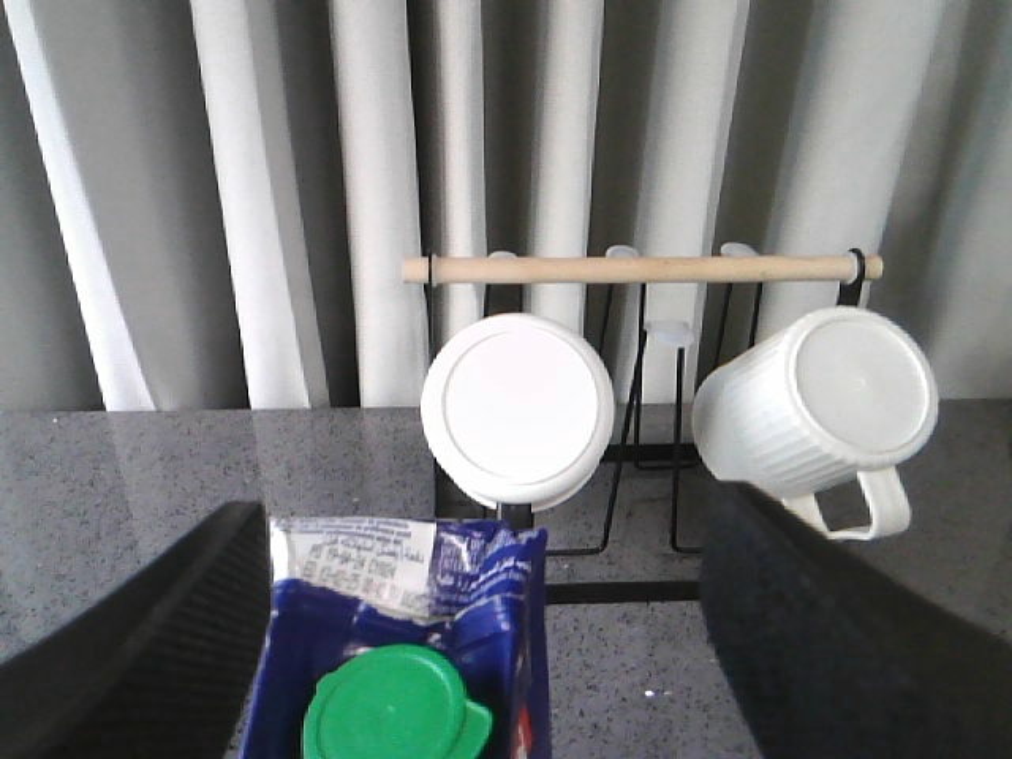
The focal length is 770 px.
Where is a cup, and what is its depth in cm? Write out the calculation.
Pixel: (827, 404)
Edge pixels: (731, 362), (909, 455)
Apparent span = sqrt((909 - 731)^2 + (455 - 362)^2) = 201 px
True span ≈ 9.0 cm
Distance = focal length * true span / apparent span = 770 * 9.0 / 201 = 34.5 cm
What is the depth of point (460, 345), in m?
0.350
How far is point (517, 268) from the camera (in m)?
0.396
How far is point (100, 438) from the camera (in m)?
0.550
